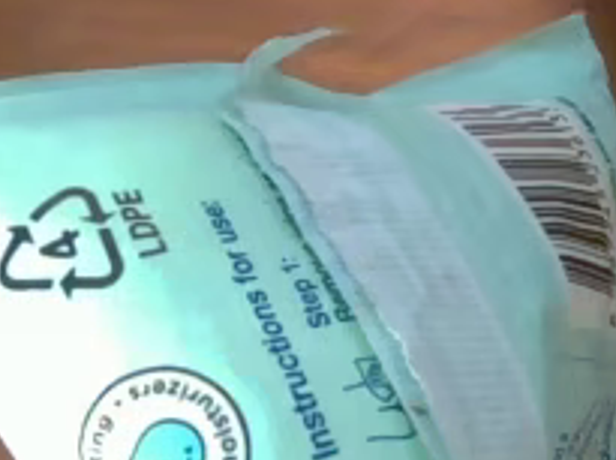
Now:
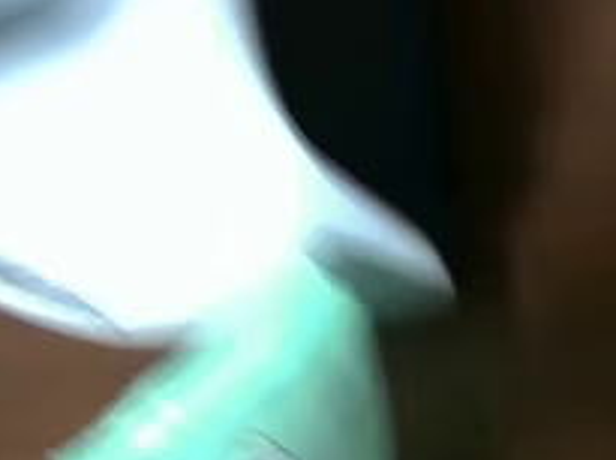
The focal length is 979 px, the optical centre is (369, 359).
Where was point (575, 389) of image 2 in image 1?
out of view
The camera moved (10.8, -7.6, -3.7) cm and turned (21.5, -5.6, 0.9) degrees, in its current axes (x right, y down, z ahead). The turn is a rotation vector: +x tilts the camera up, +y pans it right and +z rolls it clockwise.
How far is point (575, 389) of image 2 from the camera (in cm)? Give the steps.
Same point in image 1: out of view, so can't triangulate
Estimated depth: about 13.4 cm
